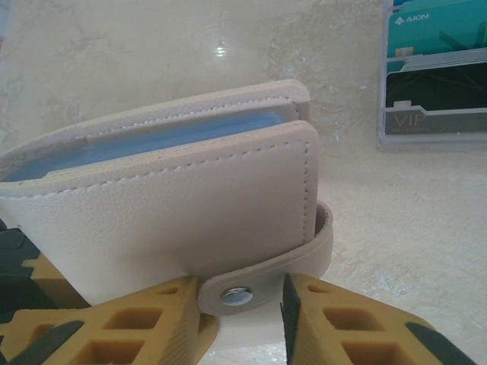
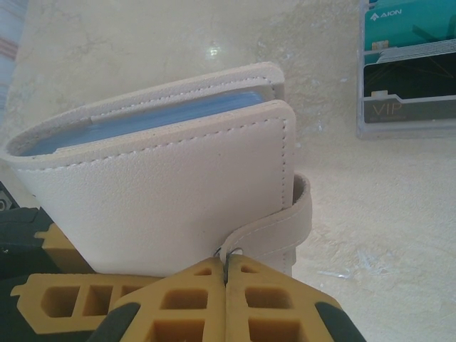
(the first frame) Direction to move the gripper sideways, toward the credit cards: right.
